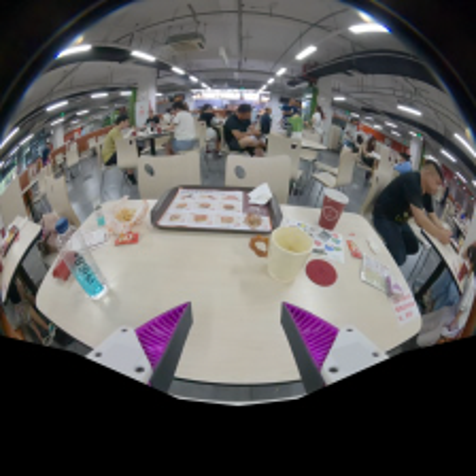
From the camera's view, relative to the red cup, the bowl at pixel column 124, row 217 is on the left.
the depth move for the cream pitcher to reach the red cup, relative to the camera, is farther
Relative to the bowl at pixel column 124, row 217, the cream pitcher is on the right in the image.
the blue bottle is the destination; in depth from the camera, the tray at pixel column 213, row 207 goes closer
